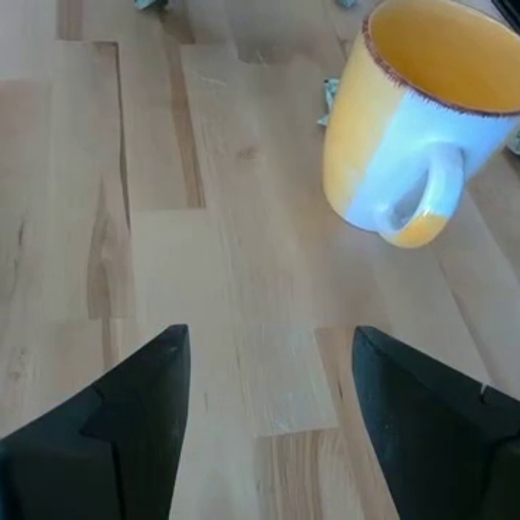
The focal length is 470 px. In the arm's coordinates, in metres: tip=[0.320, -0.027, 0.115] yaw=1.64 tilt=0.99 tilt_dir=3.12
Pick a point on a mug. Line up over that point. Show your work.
Mug: pixel (436, 77)
Where the gripper would land: (220, 463)
Offset right in the image ≈ 0.108 m
Offset up in the image ≈ 0.181 m
Image right, in the arm's axes = (cos(yaw), sin(yaw)) = (cos(1.64), sin(1.64)) = (-0.069, 0.998)
Image up, in the arm's axes = (-sin(yaw), cos(yaw)) = (-0.998, -0.069)
Move = offset right × image right + offset up × image up = 0.108 × (-0.069, 0.998) + 0.181 × (-0.998, -0.069) = (-0.188, 0.095) m
New position = tip + move = (0.320, -0.027) + (-0.188, 0.095) = (0.132, 0.068) m
Length of the move = √((-0.188)² + 0.095²) = 0.211 m
Already lined up (within 0.02 m)? 0.211 ≥ 0.02, so no
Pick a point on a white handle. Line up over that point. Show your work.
White handle: pixel (410, 231)
Where the gripper would land: (220, 463)
Offset right in the image ≈ 0.077 m
Offset up in the image ≈ 0.084 m
Image right, in the arm's axes = (cos(yaw), sin(yaw)) = (cos(1.64), sin(1.64)) = (-0.069, 0.998)
Image up, in the arm's axes = (-sin(yaw), cos(yaw)) = (-0.998, -0.069)
Move = offset right × image right + offset up × image up = 0.077 × (-0.069, 0.998) + 0.084 × (-0.998, -0.069) = (-0.089, 0.071) m
New position = tip + move = (0.320, -0.027) + (-0.089, 0.071) = (0.231, 0.044) m
Length of the move = √((-0.089)² + 0.071²) = 0.114 m
Already lined up (within 0.02 m)? 0.114 ≥ 0.02, so no
